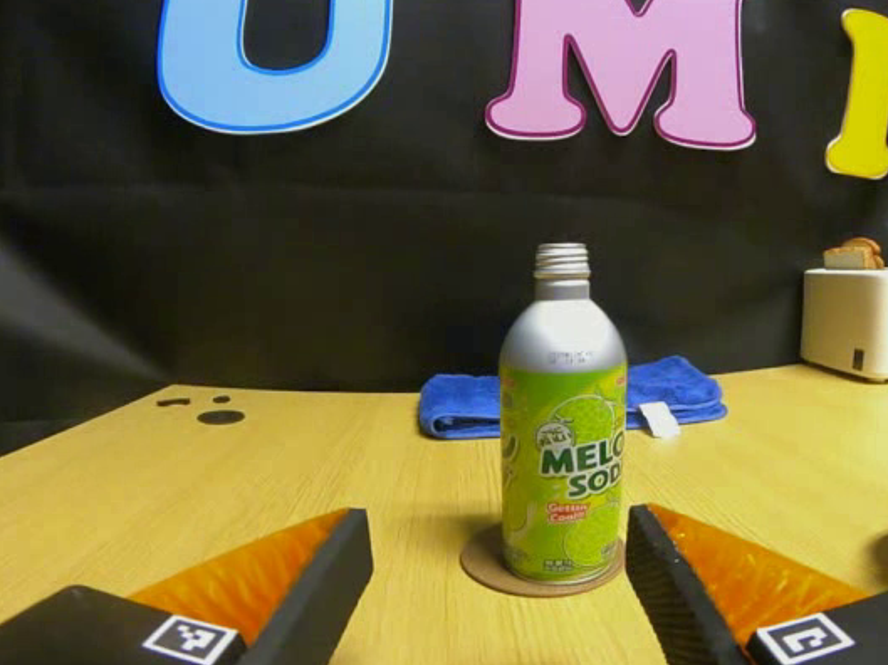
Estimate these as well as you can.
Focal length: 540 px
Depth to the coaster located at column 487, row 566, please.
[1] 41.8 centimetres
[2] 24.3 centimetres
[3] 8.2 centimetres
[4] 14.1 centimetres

2

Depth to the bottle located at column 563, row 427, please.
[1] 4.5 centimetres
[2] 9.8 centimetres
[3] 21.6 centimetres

3

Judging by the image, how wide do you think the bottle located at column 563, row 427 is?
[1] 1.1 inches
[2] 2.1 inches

2

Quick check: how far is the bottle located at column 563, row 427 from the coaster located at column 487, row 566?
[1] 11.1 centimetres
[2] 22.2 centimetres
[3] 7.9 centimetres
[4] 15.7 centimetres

1

